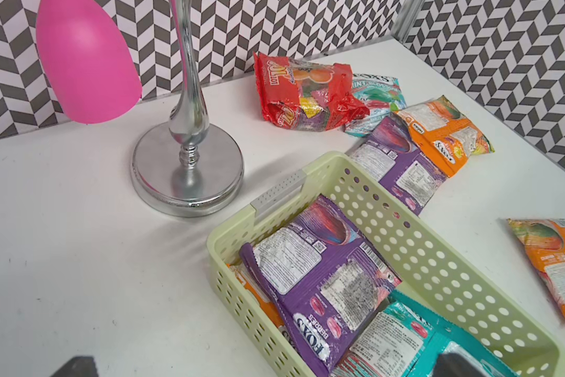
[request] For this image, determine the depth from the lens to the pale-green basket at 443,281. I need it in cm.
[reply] 38.1
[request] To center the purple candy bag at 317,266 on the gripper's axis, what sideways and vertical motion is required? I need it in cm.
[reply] right 7.2 and down 16.8
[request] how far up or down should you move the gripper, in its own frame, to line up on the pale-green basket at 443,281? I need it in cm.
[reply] down 18.9
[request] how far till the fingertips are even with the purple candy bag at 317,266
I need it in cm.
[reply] 22.2
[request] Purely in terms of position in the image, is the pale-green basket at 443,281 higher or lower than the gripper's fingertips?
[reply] higher
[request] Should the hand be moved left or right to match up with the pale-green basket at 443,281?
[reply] right
